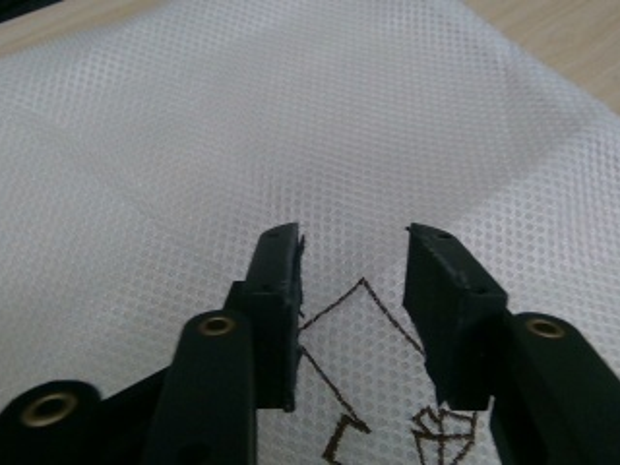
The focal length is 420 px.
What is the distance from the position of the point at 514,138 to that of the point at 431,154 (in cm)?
3.7

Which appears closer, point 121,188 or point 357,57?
point 121,188

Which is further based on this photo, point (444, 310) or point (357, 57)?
point (357, 57)

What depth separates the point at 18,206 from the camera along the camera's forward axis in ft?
0.575

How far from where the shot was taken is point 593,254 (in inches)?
6.12

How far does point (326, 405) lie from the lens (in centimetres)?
13.8

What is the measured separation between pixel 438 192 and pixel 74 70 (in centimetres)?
18.5

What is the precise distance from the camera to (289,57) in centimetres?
21.2

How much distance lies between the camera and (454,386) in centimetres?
7.9

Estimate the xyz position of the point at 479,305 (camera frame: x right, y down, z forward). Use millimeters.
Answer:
(30, 13, 74)

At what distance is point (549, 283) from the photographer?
0.151 meters

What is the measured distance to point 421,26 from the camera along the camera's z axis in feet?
0.716

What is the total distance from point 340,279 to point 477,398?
83mm

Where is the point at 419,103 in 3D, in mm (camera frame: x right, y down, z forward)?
(52, -61, 197)

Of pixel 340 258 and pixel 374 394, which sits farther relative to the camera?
pixel 340 258

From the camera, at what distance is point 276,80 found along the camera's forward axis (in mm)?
204

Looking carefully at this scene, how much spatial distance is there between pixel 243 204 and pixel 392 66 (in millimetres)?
104
